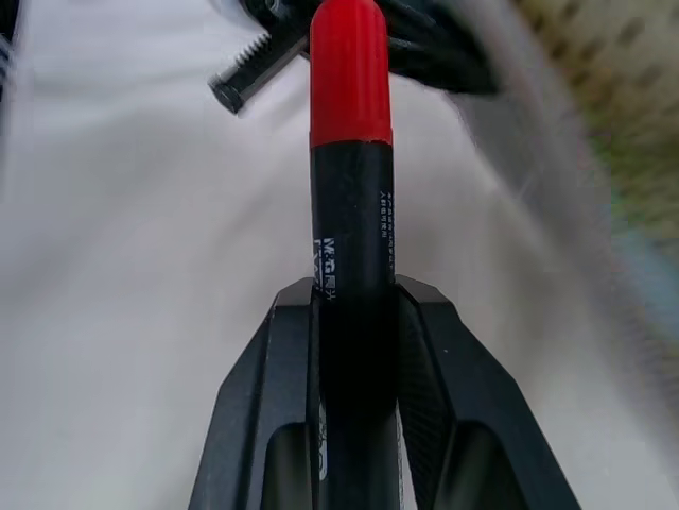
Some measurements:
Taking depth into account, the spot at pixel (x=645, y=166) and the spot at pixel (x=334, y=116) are 8.2 cm apart.
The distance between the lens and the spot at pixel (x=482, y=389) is 6.1 cm.
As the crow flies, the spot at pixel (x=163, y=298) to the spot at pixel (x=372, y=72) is 13.0 cm.
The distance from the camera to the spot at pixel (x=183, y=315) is 16.8 cm.
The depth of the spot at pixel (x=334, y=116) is 8.5 cm.
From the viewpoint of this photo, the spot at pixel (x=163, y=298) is 17.3 cm away.
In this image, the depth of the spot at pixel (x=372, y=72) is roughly 8.6 cm.
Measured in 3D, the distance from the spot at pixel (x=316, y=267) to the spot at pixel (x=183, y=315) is 10.1 cm.
